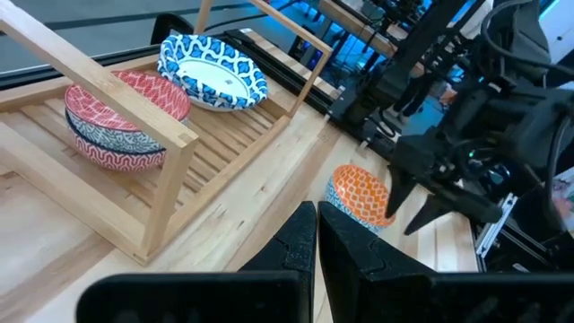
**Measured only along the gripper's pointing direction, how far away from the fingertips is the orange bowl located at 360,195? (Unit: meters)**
Approx. 0.329 m.

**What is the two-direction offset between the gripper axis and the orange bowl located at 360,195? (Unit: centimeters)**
10.4 cm right, 15.2 cm down.

